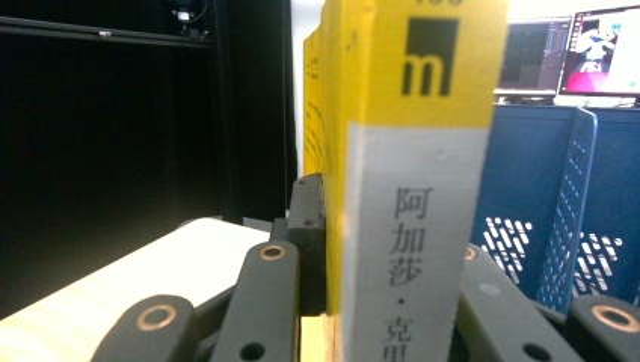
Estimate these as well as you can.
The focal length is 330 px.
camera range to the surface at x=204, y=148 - 1.7 meters.
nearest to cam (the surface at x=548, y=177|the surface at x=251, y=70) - The surface at x=548, y=177.
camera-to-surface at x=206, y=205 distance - 1.7 meters.
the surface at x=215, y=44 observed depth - 1.5 meters.
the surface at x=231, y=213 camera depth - 1.7 meters.
